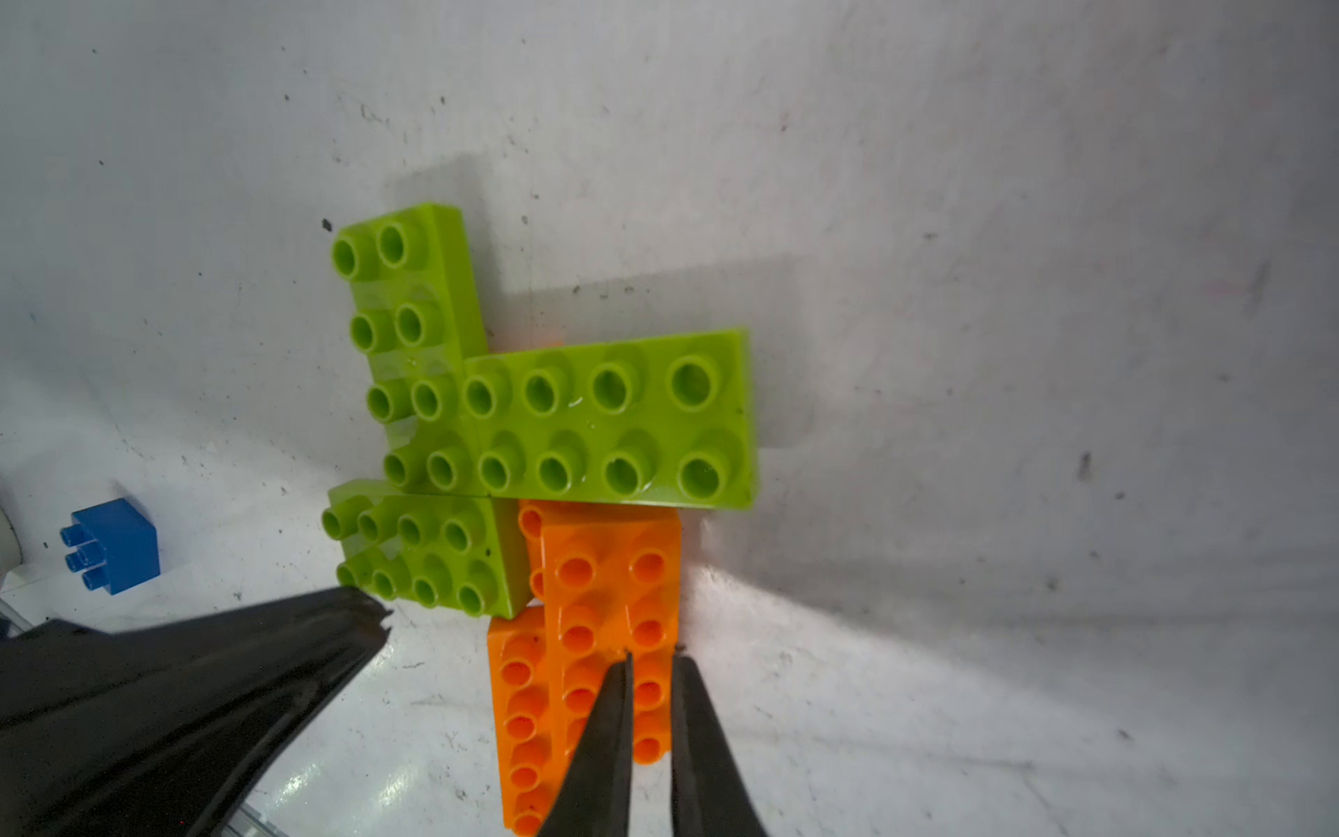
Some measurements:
To centre the lime-green lego brick near (x=434, y=550) in the frame, would a left or right pan of the camera help?
Left.
Suppose the picture is rotated 270 degrees counterclockwise. Is the lime-green lego brick near (x=434, y=550) then in the bottom or top half?
Top.
In a camera frame with z pointing forward, is the z-offset from the blue brick near (x=114, y=538) to the lime-green lego brick near (x=434, y=550) positive or negative?
Negative.
If you packed items into a bag while scanning the picture left to right, would the green brick near (x=402, y=257) go in after the blue brick near (x=114, y=538)?
Yes.
As the camera sees it, on which side, left or right, is the green brick near (x=402, y=257) free to be touched without a sideways swipe also catching the blue brick near (x=114, y=538)?
Right.
Using a heat-style depth colormap where near is light and far is dark, would the lime-green lego brick near (x=434, y=550) or the blue brick near (x=114, y=538) be the darker patch? Answer the lime-green lego brick near (x=434, y=550) or the blue brick near (x=114, y=538).
The blue brick.
